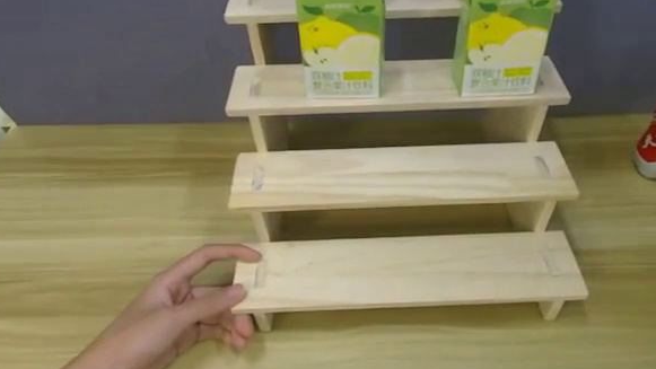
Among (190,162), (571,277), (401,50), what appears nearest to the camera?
(571,277)

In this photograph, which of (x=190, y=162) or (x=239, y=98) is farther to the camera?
(x=190, y=162)

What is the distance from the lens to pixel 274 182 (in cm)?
46.3

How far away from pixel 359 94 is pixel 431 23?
186 millimetres

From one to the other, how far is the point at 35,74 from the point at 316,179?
1.293ft

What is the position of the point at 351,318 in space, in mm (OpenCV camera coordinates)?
(21, 130, 489)

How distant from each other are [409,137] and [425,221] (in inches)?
6.03

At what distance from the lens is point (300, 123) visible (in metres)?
0.659

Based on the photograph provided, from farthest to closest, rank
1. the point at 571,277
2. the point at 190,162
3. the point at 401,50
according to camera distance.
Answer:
the point at 190,162 > the point at 401,50 > the point at 571,277

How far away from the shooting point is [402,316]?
485 mm

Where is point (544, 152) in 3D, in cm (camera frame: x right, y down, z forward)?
(19.6, -3.1, 46.6)

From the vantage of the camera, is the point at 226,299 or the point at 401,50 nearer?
the point at 226,299

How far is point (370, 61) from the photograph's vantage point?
0.409 meters

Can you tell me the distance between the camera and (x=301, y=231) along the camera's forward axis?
55.8 centimetres

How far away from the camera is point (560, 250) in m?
0.463

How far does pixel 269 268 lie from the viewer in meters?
0.474

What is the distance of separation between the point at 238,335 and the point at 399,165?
20.2 cm

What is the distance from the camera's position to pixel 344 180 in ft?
1.496

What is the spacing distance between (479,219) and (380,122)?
0.201 m

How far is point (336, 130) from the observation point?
0.674 metres

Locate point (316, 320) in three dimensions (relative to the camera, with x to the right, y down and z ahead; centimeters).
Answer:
(-1.0, 13.2, 49.4)

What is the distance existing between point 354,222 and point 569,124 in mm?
317
